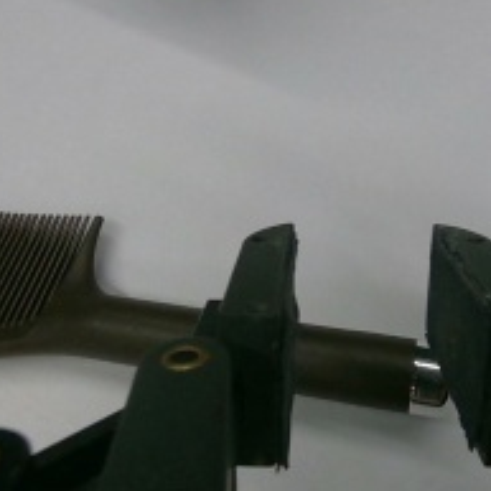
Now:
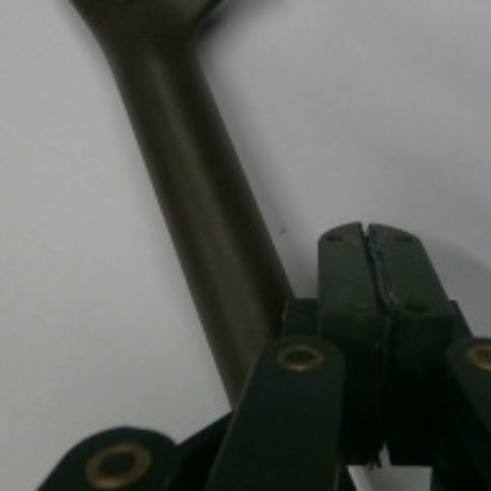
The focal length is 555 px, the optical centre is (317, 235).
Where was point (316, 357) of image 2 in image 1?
on the gripper
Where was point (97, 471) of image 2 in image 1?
on the gripper
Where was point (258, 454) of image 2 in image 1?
on the gripper
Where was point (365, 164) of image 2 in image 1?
hidden
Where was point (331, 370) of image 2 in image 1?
on the gripper
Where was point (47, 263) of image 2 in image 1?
hidden
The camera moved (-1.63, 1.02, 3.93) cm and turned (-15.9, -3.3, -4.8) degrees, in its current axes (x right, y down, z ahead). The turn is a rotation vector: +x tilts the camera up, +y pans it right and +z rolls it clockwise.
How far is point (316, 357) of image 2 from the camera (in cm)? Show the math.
Same point in image 1: it moves with the camera, so can't triangulate
Estimated depth ≈ 7.1 cm
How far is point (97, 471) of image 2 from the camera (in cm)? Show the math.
Same point in image 1: it moves with the camera, so can't triangulate
Estimated depth ≈ 5.4 cm
